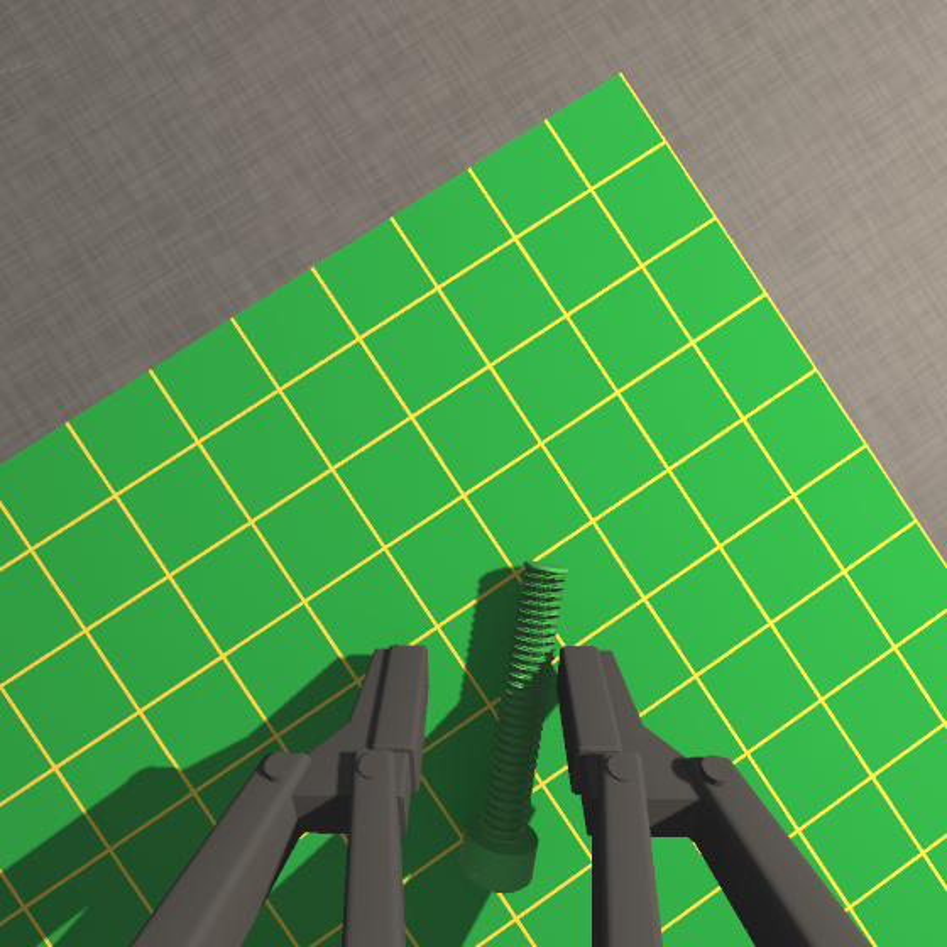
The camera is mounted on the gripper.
- In the wrist camera, up or down from the end effector centerline, how far is the bolt at 516,743?
- down: 1.1 cm
- Camera distance of the bolt at 516,743?
- 12.0 cm
- From the wrist cam's point of view, where is the spot at 154,540 relative to the gripper's aim, horizontally and vertically?
- left: 7.4 cm; up: 2.0 cm
- Tell me how to nudge the arm so it's aiming right at the spot at 706,430.
- right: 4.9 cm; up: 3.9 cm
